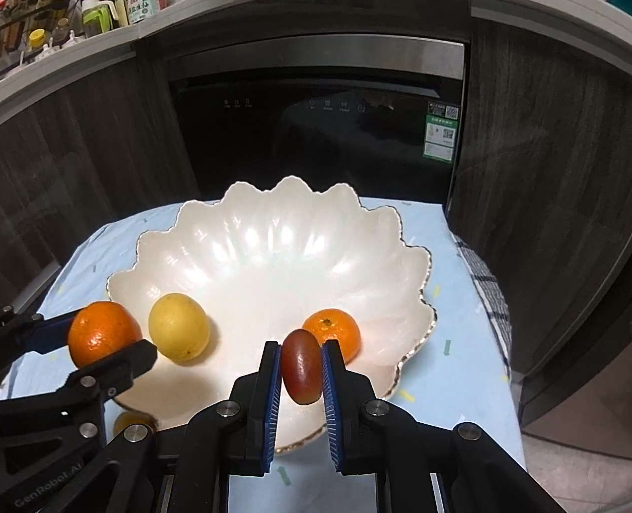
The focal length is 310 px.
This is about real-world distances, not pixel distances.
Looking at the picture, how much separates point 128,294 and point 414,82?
42.2cm

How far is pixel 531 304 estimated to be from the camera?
1.508ft

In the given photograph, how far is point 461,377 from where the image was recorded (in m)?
0.22

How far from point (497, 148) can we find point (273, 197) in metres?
0.30

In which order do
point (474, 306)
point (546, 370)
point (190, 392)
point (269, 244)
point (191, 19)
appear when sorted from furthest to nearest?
point (546, 370) > point (191, 19) > point (269, 244) > point (474, 306) > point (190, 392)

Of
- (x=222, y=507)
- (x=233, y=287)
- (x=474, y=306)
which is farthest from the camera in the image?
(x=233, y=287)

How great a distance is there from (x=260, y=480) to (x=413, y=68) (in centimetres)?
46.8

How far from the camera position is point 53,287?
32.0 cm

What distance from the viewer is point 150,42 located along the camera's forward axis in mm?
478

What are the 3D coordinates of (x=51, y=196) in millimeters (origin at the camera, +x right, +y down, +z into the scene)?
(-514, -127, 429)

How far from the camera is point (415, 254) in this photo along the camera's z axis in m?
0.24

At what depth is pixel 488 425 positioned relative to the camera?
184 millimetres

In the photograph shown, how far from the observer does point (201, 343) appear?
0.23 m

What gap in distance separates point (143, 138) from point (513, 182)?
0.73 m

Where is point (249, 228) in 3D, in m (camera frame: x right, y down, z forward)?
(-0.074, -0.031, 0.336)

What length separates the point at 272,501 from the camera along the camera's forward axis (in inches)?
6.46

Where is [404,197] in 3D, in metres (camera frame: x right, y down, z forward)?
(0.143, -0.096, 0.478)

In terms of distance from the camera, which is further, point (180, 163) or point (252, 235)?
point (180, 163)

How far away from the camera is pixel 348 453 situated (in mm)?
59

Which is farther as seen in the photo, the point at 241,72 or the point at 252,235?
the point at 241,72

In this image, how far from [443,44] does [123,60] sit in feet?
1.99

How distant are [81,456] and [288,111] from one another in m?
0.52
